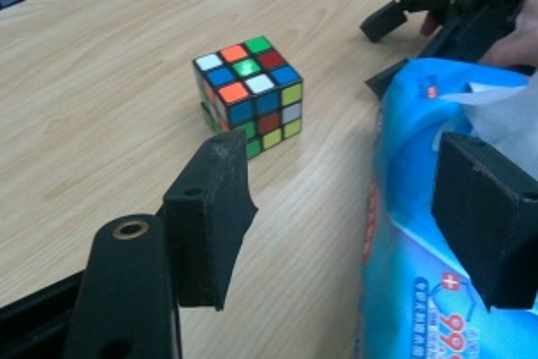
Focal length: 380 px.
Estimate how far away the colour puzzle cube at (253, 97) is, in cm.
26.6
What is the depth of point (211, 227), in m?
0.07
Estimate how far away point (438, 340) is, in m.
0.14
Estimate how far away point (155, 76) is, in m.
0.33
